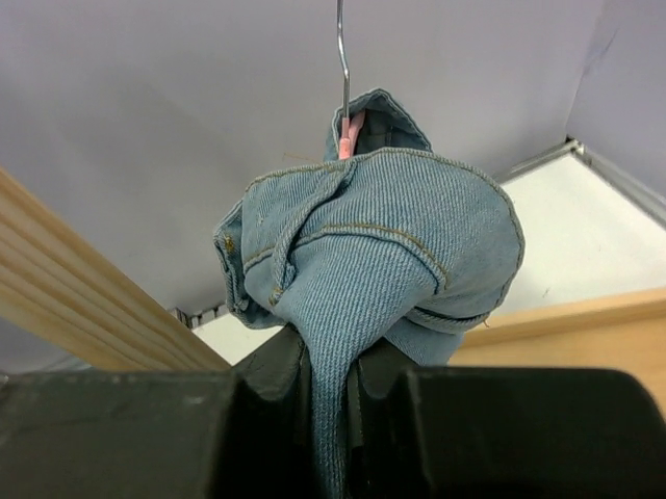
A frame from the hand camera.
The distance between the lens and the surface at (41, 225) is 0.171 meters.
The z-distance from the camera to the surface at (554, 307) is 0.489 meters.
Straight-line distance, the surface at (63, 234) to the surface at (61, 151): 0.313 meters.
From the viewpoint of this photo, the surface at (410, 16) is 0.457 meters away.
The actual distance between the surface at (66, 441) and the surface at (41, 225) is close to 0.175 meters.
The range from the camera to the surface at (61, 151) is 0.431 meters.
